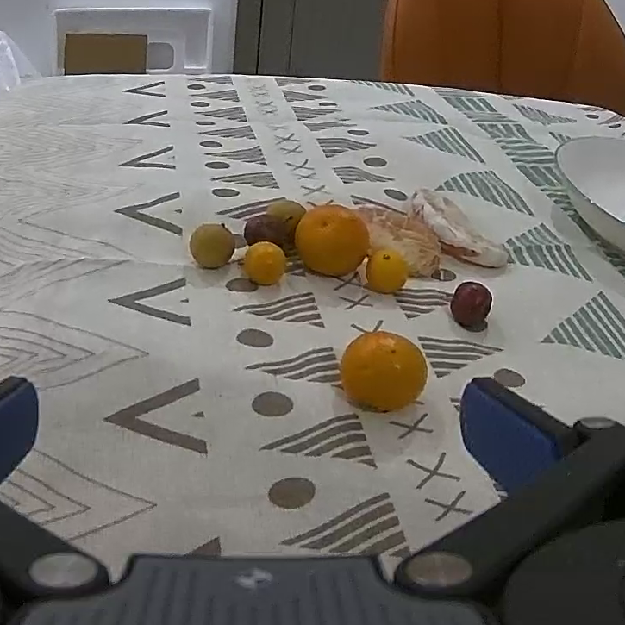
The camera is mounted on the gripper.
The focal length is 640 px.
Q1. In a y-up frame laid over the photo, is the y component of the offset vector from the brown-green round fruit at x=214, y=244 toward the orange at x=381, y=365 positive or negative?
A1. Negative.

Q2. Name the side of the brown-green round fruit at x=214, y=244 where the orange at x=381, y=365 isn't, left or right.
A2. Left.

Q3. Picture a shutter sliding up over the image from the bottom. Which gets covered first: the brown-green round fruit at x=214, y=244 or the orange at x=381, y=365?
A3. The orange.

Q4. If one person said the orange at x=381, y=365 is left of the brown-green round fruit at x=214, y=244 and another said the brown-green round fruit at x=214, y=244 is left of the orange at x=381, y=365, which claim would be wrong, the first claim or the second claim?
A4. The first claim.

